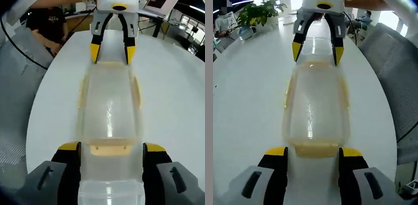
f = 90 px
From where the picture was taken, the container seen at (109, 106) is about 16.3 cm away.
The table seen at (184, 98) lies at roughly 17.0 cm from the camera.
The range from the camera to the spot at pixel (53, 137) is 13.7 cm.
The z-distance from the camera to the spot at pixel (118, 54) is 24.2 cm.
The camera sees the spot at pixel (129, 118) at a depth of 15.2 cm.
